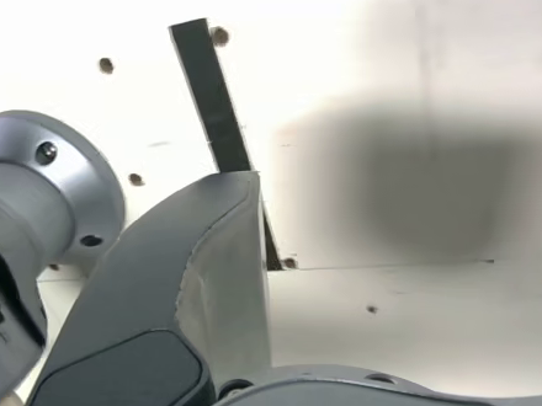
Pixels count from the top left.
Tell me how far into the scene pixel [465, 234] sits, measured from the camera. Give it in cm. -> 25.6cm
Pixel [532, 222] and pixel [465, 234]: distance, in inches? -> 1.3in
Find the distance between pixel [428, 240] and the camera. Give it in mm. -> 262mm
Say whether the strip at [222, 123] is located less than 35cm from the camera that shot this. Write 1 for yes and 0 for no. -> 1
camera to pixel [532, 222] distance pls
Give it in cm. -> 24.4cm
